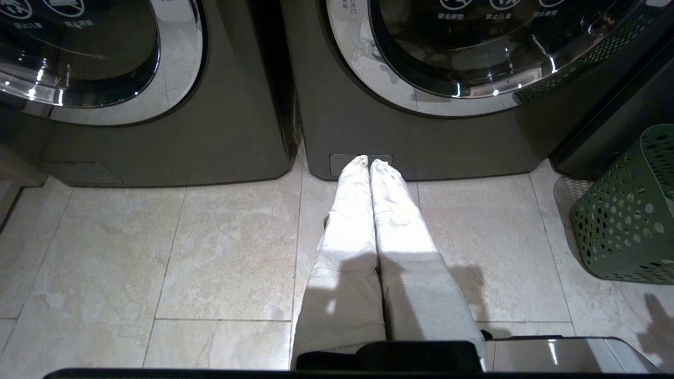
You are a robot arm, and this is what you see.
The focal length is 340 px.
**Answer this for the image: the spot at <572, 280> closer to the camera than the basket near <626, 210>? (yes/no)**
No.

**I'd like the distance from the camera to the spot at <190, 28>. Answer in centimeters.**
Roughly 55.4 cm.

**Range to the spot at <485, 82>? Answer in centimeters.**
Roughly 67.2 cm.

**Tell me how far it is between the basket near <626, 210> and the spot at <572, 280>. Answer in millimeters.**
Roughly 238 mm.

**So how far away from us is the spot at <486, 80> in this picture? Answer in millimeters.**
Roughly 671 mm.

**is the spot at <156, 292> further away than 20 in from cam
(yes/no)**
Yes.

